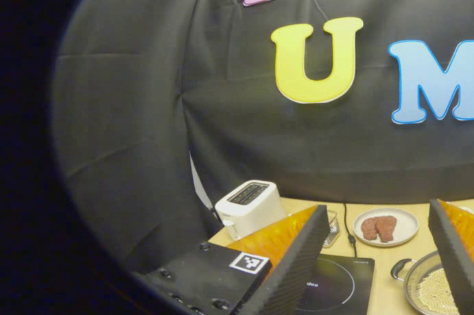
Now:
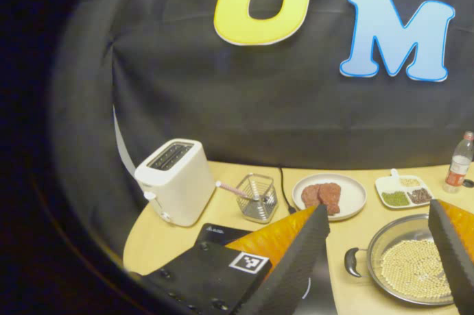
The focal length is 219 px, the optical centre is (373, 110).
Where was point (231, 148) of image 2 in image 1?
[303, 188]
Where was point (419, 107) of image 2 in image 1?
[469, 144]
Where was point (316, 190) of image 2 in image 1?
[374, 221]
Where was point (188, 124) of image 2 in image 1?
[263, 169]
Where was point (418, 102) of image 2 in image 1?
[467, 140]
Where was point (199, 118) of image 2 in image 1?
[272, 163]
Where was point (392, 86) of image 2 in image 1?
[441, 128]
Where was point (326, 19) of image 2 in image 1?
[373, 74]
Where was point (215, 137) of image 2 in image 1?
[287, 179]
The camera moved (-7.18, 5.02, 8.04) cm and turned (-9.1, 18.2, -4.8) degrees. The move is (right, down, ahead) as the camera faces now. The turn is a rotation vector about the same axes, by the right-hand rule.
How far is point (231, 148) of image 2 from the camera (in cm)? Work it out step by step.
Match in image 1: (303, 188)
Lens distortion: too large to triangulate
Estimated depth ≈ 66.7 cm
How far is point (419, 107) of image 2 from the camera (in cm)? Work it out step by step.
Match in image 1: (469, 144)
Lens distortion: too large to triangulate
Estimated depth ≈ 77.4 cm
